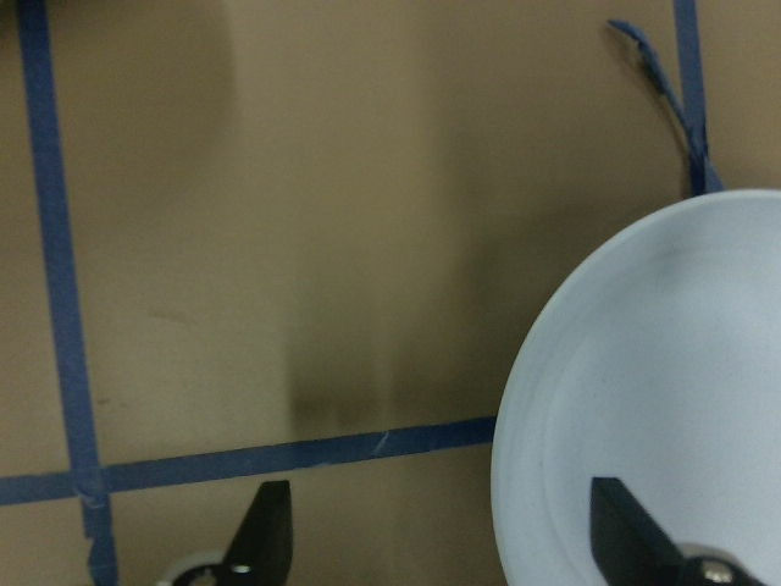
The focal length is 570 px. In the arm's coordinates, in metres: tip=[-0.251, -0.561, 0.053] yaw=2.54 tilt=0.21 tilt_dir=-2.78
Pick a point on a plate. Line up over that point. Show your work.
Plate: pixel (643, 381)
Going straight down, the gripper lands at: (412, 457)
Error right in the image ≈ 0.092 m
Error up in the image ≈ 0.025 m
Image right, in the arm's axes = (cos(yaw), sin(yaw)) = (cos(2.54), sin(2.54)) = (-0.824, 0.566)
Image up, in the arm's axes = (-sin(yaw), cos(yaw)) = (-0.566, -0.824)
Move = error right × image right + error up × image up = 0.092 × (-0.824, 0.566) + 0.025 × (-0.566, -0.824) = (-0.090, 0.031) m
Goal = tip + move = (-0.251, -0.561) + (-0.090, 0.031) = (-0.341, -0.530) m
Length of the move = √((-0.090)² + 0.031²) = 0.095 m
Lined up to begin with (within 0.02 m)? 0.095 ≥ 0.02, so no
